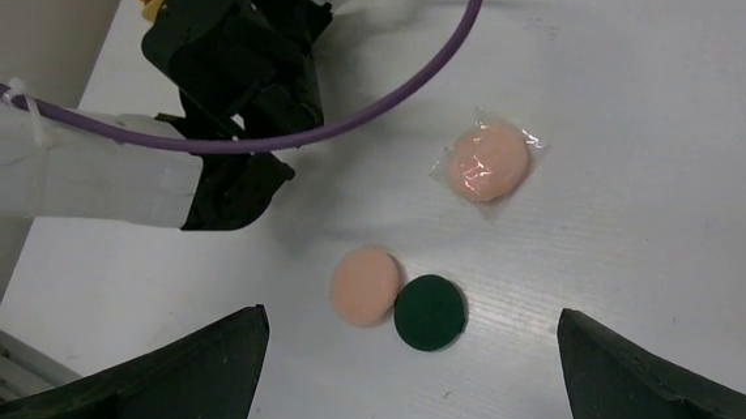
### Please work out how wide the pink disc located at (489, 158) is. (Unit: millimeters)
58 millimeters

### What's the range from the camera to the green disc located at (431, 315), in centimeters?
35.1 centimeters

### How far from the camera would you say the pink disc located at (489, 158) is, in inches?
14.1 inches

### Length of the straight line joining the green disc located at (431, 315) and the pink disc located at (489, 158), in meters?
0.116 meters

